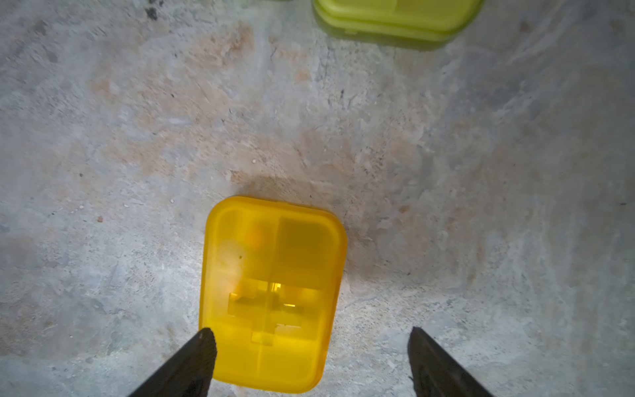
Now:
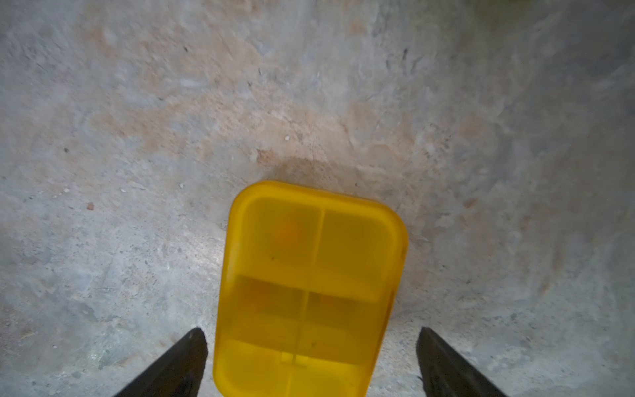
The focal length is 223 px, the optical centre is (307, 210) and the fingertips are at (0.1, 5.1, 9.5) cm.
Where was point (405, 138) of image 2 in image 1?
[347, 158]
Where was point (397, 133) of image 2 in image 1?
[340, 155]
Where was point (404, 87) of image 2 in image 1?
[343, 119]
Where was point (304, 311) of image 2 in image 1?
[268, 299]
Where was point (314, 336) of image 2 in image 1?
[278, 318]
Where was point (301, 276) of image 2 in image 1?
[264, 270]
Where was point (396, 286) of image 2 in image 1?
[340, 277]
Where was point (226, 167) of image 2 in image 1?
[207, 185]
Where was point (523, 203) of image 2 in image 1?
[447, 208]
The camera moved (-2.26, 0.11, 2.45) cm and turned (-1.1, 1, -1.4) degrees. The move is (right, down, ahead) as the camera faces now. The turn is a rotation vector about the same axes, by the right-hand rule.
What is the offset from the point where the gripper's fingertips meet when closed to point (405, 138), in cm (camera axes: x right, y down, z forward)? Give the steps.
Match in image 1: (347, 158)
Lens distortion: small
With the camera's turn undone = (347, 158) rotated by (1.1, -1, 1.4) degrees = (344, 155)
Shift in x = 344 - 405 = -61 px
Pixels from centre = 344 - 307 = 37 px
Depth = (focal length * move right - pixels from centre * move ahead) / shift = (223 * (-2.26) - 37 * 2.45) / (-61) = (-503.98 - 90.65) / (-61) = -594.63 / (-61) = 9.7 cm
Right of the camera ≈ 4.3 cm
Down from the camera ≈ -2.9 cm
Offset = (right, down, depth) - fingertips = (4.3, -2.9, 9.7) - (0.1, 5.1, 9.5) = (4.2, -8.0, 0.2) cm
Would closing now pinch that exact spot? no
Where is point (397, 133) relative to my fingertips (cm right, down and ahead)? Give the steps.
Match in image 1: (340, 155)
Lens distortion: small
With the camera's turn undone = (340, 155) rotated by (1.1, -1, 1.4) degrees = (338, 151)
Shift in x = 338 - 397 = -59 px
Pixels from centre = 338 - 307 = 31 px
Depth = (focal length * move right - pixels from centre * move ahead) / shift = (223 * (-2.26) - 31 * 2.45) / (-59) = (-503.98 - 75.95) / (-59) = -579.93 / (-59) = 9.8 cm
Right of the camera ≈ 4.0 cm
Down from the camera ≈ -3.2 cm
Offset = (right, down, depth) - fingertips = (4.0, -3.2, 9.8) - (0.1, 5.1, 9.5) = (3.9, -8.3, 0.3) cm
Would closing now pinch that exact spot? no
